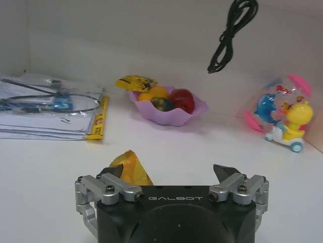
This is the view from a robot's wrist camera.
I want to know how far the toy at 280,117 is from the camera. approximately 50.5 centimeters
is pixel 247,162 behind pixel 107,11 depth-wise no
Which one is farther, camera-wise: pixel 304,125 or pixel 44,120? pixel 304,125
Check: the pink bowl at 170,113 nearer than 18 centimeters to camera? no
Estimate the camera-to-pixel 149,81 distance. approximately 51.9 centimeters
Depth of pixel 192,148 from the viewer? approximately 40.4 centimeters
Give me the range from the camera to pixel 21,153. approximately 28.9 centimeters
